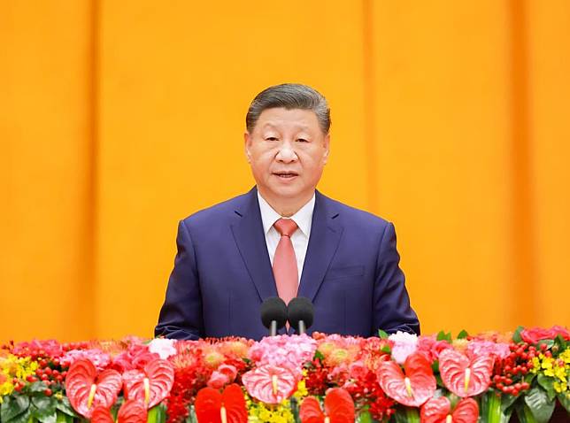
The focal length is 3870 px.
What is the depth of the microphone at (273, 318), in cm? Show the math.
Edge pixels: (273, 296), (273, 335)
Physical size across the line of sight ≈ 6.0 cm
Size in the image = 335 - 296 = 39 px
Distance from the camera = focal length · physical size / size in the image = 3870 · 6.0 / 39 = 595.4 cm
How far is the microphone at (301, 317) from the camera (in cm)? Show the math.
Edge pixels: (300, 296), (300, 333)
Physical size across the line of sight ≈ 5.7 cm
Size in the image = 333 - 296 = 37 px
Distance from the camera = focal length · physical size / size in the image = 3870 · 5.7 / 37 = 596.2 cm
